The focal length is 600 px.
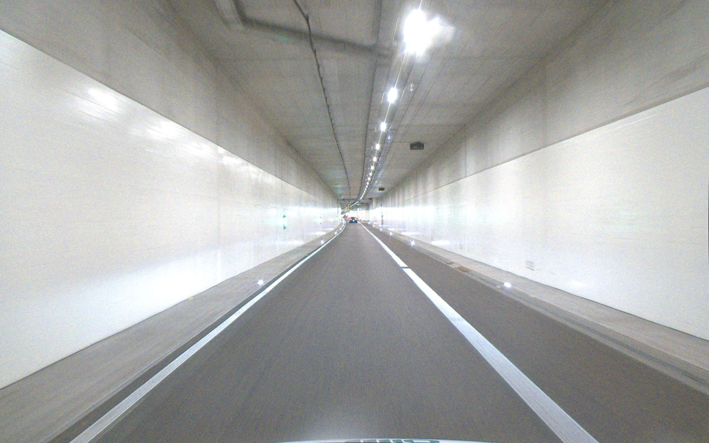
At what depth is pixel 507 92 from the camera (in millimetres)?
17087

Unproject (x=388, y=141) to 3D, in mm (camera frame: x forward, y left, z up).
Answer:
(26822, -1282, 3280)

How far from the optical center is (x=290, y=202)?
2810 centimetres

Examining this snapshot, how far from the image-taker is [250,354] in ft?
22.1

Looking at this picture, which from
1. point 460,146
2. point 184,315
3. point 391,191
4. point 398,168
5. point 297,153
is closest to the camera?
point 184,315

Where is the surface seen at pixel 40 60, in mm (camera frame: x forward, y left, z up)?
(5875, 3157, 1477)

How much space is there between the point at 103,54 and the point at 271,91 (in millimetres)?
9494

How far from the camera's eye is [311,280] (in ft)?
49.0

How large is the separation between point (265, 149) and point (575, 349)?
49.5ft

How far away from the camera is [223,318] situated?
30.1ft

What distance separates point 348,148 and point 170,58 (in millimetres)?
20913

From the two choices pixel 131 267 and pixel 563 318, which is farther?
pixel 563 318

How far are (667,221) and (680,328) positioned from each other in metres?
1.42

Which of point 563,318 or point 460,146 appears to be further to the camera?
point 460,146

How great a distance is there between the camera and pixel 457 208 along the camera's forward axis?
84.2 feet

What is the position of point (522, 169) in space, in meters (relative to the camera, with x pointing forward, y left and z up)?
(15.60, -4.24, 1.20)

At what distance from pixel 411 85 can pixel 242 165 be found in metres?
5.03

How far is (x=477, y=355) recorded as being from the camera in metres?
6.86

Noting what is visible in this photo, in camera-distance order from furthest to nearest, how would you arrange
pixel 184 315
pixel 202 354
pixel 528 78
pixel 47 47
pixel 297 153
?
1. pixel 297 153
2. pixel 528 78
3. pixel 184 315
4. pixel 202 354
5. pixel 47 47

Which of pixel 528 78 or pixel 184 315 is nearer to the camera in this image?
pixel 184 315

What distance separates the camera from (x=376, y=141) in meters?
28.2

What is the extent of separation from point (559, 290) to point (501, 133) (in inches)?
253

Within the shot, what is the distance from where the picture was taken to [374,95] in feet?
55.9
